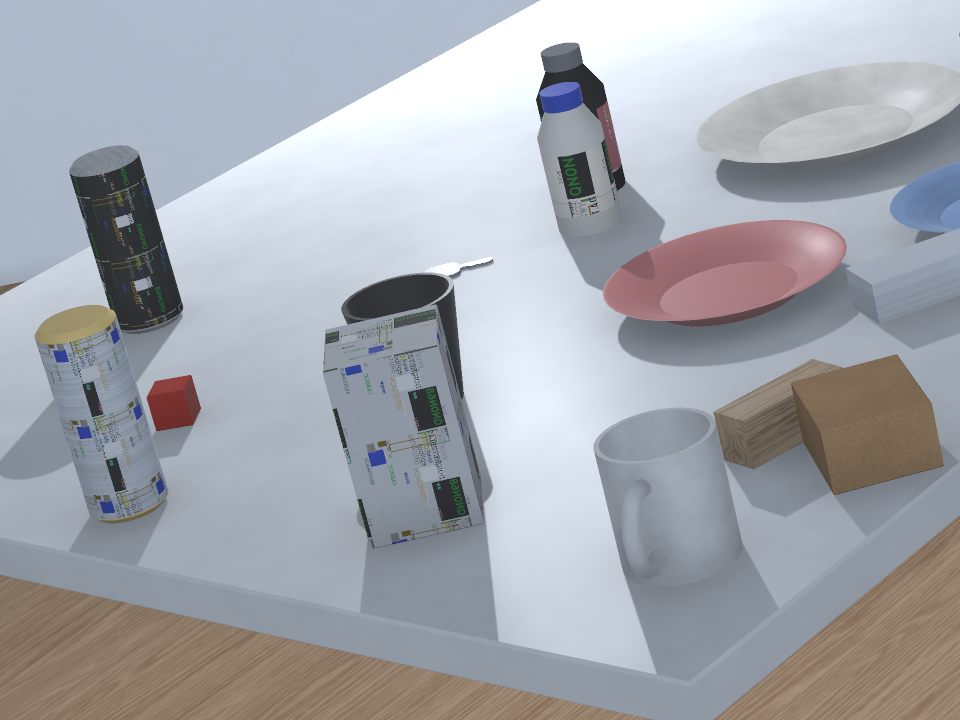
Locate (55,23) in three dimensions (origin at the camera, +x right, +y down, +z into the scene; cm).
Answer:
(-73.7, -58.4, 529.4)

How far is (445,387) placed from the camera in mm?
1794

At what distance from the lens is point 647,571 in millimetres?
1660

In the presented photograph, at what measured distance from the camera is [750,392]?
1.83 meters

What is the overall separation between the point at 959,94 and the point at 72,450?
29.49 inches

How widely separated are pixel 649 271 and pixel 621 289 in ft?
0.12

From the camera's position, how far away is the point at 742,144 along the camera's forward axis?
2331mm

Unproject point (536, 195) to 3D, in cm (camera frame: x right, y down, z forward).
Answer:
(4.4, -12.7, 236.0)

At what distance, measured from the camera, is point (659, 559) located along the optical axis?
1.68 m

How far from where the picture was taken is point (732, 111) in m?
2.38

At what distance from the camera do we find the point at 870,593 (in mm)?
3643

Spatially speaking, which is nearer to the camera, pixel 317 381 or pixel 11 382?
pixel 317 381

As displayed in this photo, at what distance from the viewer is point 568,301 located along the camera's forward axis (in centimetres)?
213.5

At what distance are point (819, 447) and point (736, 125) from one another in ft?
2.11

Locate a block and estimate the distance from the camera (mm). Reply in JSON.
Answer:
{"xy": [764, 419], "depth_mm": 1807}

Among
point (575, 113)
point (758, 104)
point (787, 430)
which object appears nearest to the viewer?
point (787, 430)

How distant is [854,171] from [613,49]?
47.6cm

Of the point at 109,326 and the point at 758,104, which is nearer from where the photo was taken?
the point at 109,326
